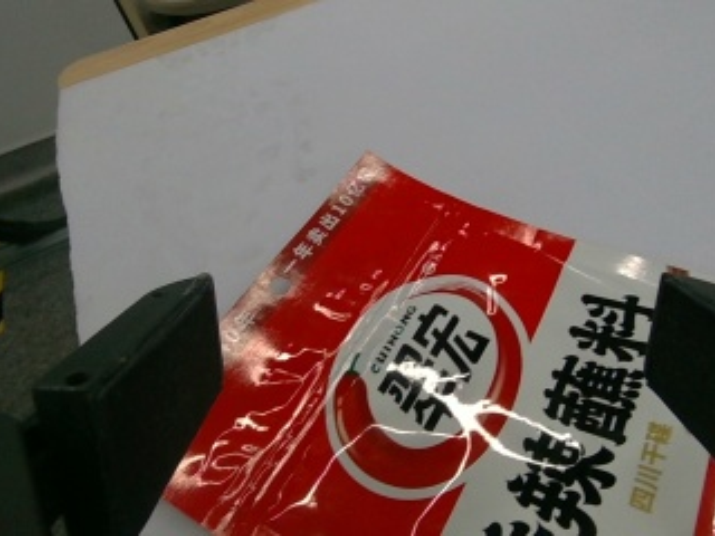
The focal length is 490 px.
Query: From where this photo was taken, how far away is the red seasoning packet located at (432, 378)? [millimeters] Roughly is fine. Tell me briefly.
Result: Roughly 169 millimetres from the viewpoint.
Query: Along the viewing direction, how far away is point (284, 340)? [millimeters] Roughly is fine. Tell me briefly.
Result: That's 182 millimetres.
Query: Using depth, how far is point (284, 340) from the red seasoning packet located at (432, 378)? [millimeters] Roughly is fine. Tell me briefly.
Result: About 56 millimetres apart.
